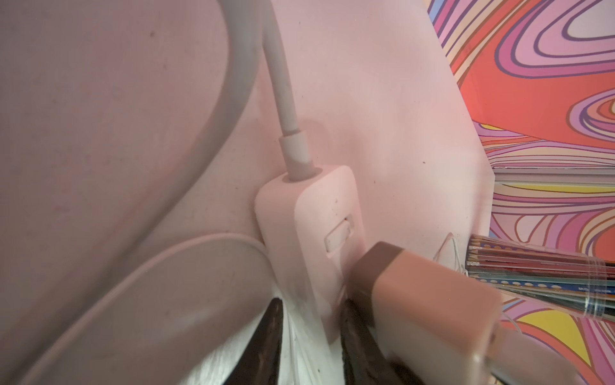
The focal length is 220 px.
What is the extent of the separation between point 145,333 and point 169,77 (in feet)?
0.255

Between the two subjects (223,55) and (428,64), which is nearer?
(223,55)

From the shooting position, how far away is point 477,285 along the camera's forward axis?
0.251 feet

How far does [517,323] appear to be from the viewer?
1.725 ft

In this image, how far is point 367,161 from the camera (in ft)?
0.494

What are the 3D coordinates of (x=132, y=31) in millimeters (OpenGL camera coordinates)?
(-52, 43, -63)

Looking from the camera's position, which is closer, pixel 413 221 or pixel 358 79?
pixel 358 79

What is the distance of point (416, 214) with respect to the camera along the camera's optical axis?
0.712 feet

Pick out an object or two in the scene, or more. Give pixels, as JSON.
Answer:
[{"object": "thick cord", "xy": [279, 83]}]

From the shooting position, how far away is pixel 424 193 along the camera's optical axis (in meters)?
0.229

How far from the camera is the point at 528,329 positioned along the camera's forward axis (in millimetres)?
512

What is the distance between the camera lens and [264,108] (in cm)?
9.3

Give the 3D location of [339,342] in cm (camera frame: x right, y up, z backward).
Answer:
(1.3, -6.2, -9.3)

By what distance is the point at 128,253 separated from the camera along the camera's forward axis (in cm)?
6.5

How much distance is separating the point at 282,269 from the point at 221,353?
0.040 metres

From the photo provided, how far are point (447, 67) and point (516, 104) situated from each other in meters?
0.210

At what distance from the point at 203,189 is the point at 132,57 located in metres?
0.042

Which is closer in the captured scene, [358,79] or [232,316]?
[232,316]
